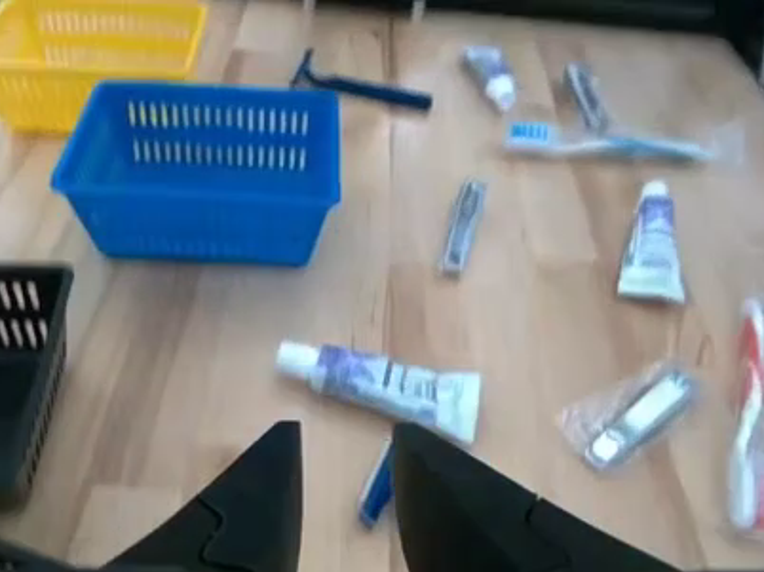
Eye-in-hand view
**What's the fingertip-to-target distance if the target is the toothpaste tube?
Options: 453 mm | 293 mm | 190 mm | 699 mm**
190 mm

